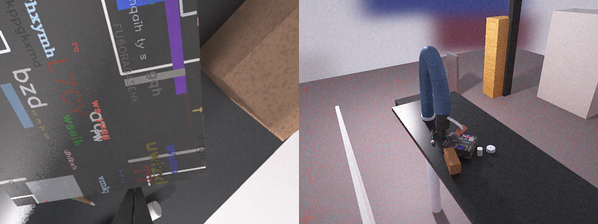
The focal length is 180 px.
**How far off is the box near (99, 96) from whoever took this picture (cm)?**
8.9 centimetres, roughly.

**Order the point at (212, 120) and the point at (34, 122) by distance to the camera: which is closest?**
It's the point at (34, 122).

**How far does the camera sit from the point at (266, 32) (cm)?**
Approximately 7.1 centimetres.

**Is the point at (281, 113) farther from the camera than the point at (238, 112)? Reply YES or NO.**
NO

